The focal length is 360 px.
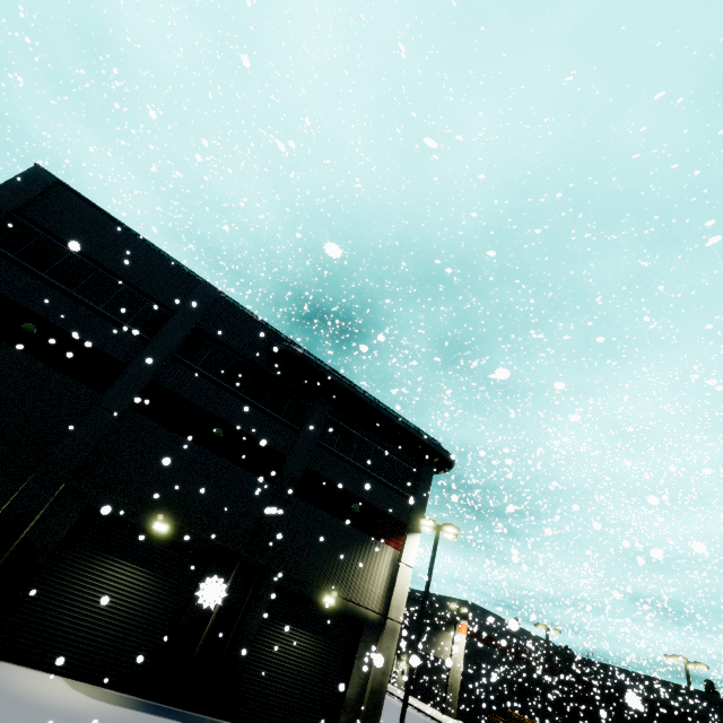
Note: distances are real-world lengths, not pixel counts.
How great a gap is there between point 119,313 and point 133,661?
1318 cm

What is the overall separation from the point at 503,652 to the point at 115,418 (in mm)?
52783

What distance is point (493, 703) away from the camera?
41344 mm

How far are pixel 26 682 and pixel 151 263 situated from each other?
15311 millimetres

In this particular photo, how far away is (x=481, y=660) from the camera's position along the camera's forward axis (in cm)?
4241

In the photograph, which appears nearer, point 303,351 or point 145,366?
point 145,366

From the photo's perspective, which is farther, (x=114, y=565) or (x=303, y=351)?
(x=303, y=351)

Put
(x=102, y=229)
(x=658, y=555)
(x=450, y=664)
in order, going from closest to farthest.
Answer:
(x=658, y=555)
(x=450, y=664)
(x=102, y=229)

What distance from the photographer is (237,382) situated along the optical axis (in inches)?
697

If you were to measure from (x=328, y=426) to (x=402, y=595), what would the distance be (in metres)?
9.37

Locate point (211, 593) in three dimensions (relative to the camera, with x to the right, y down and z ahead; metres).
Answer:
(-0.70, 1.08, 1.69)

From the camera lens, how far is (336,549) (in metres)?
17.5

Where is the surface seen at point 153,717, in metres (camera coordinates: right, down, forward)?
(-6.32, 10.81, 10.96)

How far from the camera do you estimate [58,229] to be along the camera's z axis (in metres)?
15.4

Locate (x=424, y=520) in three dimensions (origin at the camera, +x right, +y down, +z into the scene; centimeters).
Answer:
(344, 870, 1981)

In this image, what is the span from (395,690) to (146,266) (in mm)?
50708

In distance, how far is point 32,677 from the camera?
1041 cm

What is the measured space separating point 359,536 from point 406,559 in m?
3.07

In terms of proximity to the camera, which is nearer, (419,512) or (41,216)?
(41,216)

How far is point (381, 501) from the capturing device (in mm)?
19844

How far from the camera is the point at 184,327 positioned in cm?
1681

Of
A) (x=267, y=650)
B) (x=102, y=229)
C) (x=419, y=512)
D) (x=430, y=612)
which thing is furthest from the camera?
(x=430, y=612)

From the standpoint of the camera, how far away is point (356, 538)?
1830cm
